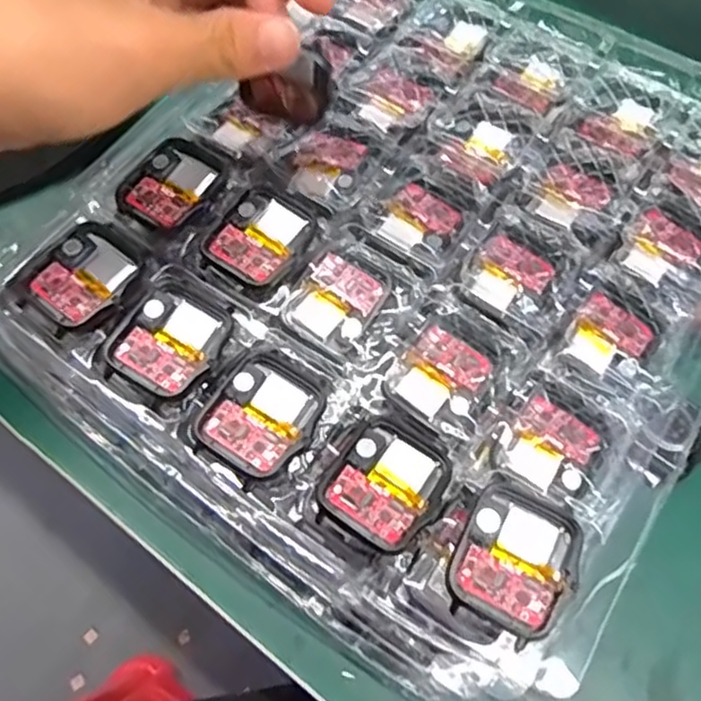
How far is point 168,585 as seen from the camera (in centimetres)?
97.7

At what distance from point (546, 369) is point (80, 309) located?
0.187m

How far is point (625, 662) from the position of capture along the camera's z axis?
276mm

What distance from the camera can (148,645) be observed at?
92.7cm

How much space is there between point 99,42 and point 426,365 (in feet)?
0.539

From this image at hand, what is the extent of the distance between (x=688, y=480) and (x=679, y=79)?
0.641 feet

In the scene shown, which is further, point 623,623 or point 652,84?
point 652,84

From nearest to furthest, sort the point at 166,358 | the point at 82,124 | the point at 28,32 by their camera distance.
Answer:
the point at 28,32 < the point at 82,124 < the point at 166,358

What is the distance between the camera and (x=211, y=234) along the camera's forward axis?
272 millimetres

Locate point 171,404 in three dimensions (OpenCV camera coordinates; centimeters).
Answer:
(-6.7, 2.0, 24.6)

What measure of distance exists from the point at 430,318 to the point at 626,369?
0.272 ft

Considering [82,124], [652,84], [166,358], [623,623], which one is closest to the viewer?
[82,124]

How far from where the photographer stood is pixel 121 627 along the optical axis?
3.113ft

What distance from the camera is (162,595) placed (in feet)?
3.200

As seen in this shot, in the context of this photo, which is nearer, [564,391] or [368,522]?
[368,522]

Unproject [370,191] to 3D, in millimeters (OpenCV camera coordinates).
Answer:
(9, -71, 286)

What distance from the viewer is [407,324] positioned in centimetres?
26.7

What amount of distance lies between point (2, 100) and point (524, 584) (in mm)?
232

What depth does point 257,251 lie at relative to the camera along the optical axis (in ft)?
0.884

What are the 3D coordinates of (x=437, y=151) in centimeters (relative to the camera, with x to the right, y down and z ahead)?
(4.0, -9.2, 29.4)

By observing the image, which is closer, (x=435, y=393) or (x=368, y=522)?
(x=368, y=522)

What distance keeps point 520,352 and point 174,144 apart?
7.04 inches

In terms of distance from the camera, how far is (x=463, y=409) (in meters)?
0.258
